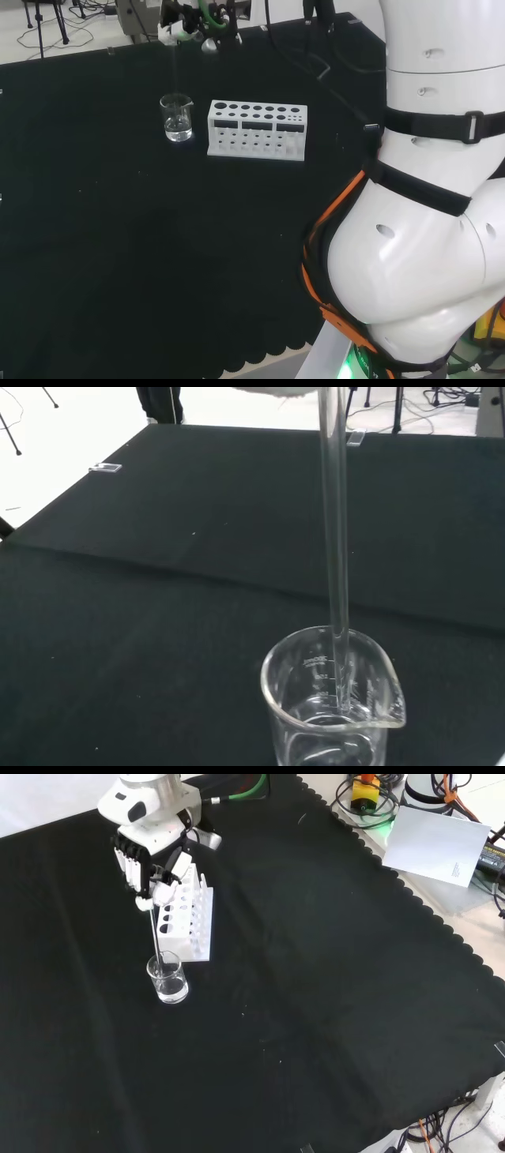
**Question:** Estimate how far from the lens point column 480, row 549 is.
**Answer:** 45.8 cm

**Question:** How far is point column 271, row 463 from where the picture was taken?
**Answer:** 64.3 cm

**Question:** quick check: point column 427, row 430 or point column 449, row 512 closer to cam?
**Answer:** point column 449, row 512

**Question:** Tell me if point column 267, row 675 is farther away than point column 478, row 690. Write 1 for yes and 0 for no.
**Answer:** 0

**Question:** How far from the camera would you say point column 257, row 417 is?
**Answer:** 254.4 cm

